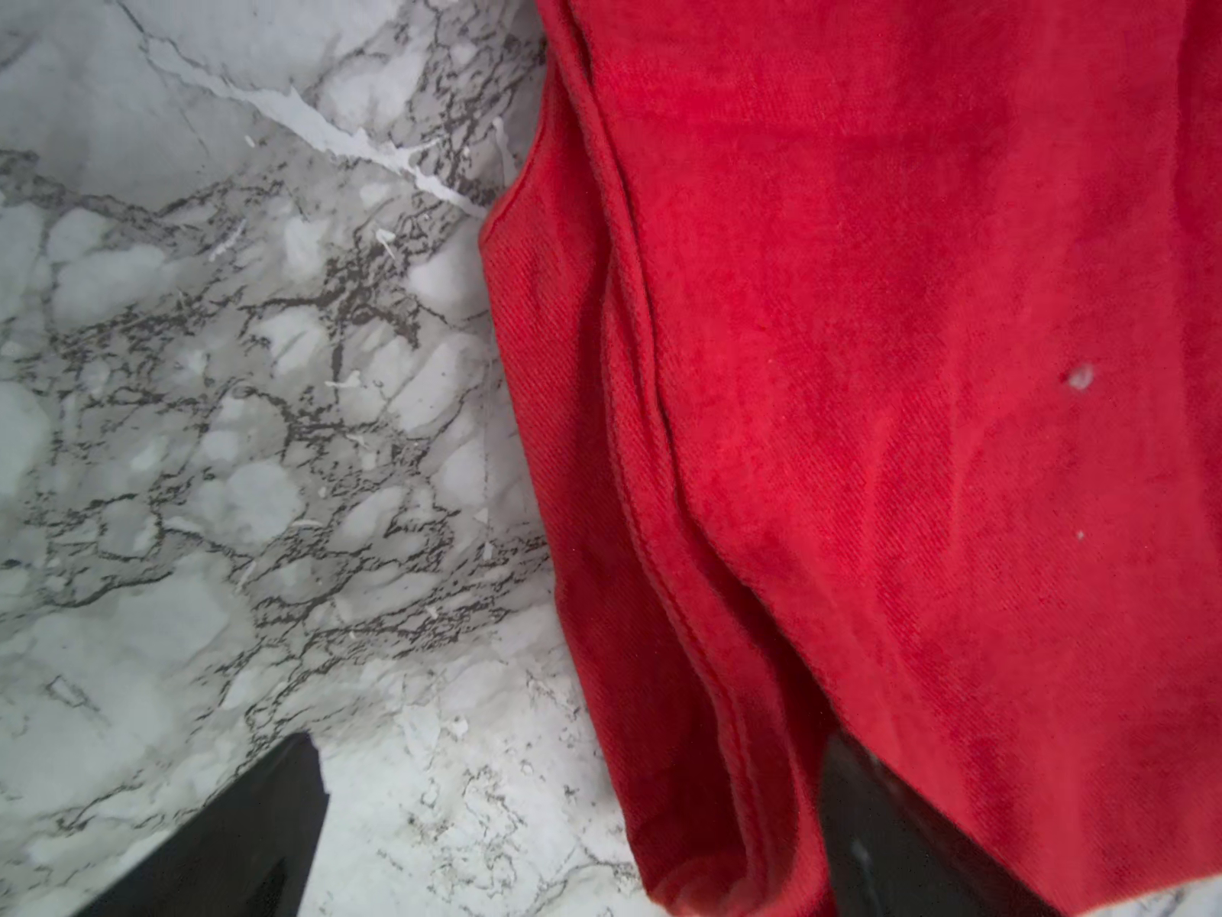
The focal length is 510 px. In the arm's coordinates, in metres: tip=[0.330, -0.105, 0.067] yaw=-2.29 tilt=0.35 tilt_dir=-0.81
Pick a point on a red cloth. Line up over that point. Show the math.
Red cloth: pixel (882, 250)
Going straight down, the gripper lands at: (553, 626)
Error right in the picture: about 0.080 m
Error up in the picture: about 0.095 m
Picture right, in the arm's axes = (cos(yaw), sin(yaw)) = (cos(-2.29), sin(-2.29)) = (-0.659, -0.752)
Picture up, in the arm's axes = (-sin(yaw), cos(yaw)) = (0.752, -0.659)
Move = error right * picture right + error up * picture up = 0.080 * (-0.659, -0.752) + 0.095 * (0.752, -0.659) = (0.019, -0.123) m
Goal = tip + move = (0.330, -0.105) + (0.019, -0.123) = (0.349, -0.228) m
Distance to move = sqrt(0.019^2 + (-0.123)^2) = 0.124 m
Lined up to begin with (within 0.02 m)? 0.124 >= 0.02, so no
